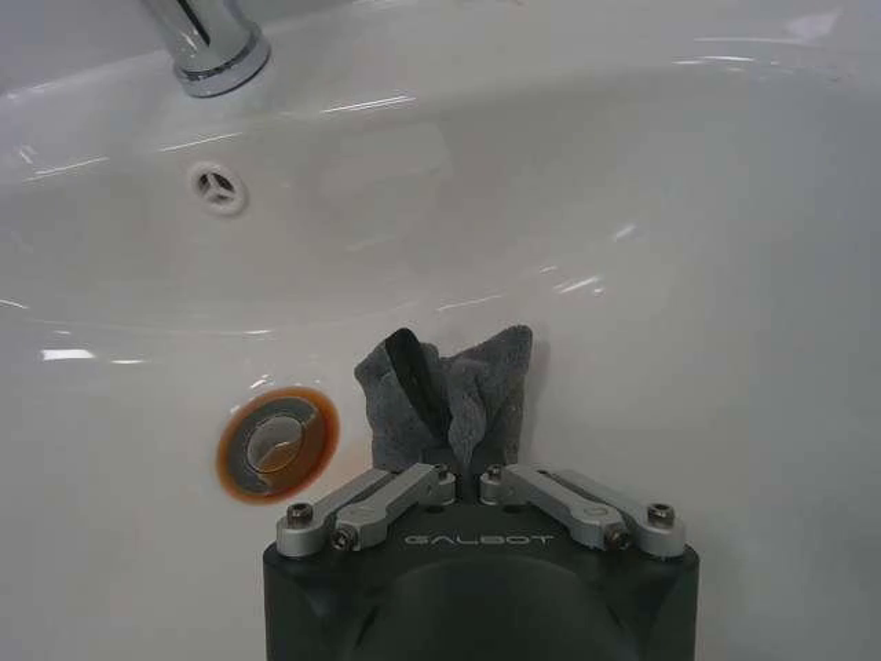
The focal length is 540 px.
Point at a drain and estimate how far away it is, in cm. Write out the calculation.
Location: (280, 441)
Edges: (219, 472), (335, 415)
Apparent span = √((335 − 219)² + (472 − 415)²) = 129 px
True span ≈ 7.1 cm
Distance from the camera = focal length × true span ÷ apparent span = 540 × 7.1 ÷ 129 = 29.7 cm
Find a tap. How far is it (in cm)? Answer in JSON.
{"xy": [218, 48], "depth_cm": 24.5}
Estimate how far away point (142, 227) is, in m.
0.276
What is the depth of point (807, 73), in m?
0.173
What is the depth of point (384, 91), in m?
0.220
